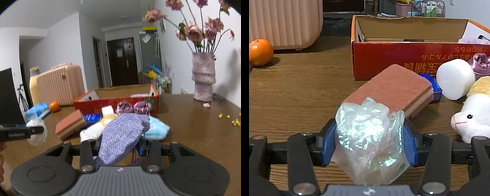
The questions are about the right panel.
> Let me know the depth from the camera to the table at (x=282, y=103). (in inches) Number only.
12.9
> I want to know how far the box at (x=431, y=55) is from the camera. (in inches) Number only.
14.6
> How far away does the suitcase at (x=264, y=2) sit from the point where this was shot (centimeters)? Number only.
43.0
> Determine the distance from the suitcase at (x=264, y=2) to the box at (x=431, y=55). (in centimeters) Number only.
37.8
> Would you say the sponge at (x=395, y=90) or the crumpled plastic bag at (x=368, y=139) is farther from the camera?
sponge
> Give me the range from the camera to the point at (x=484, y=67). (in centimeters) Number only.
33.8
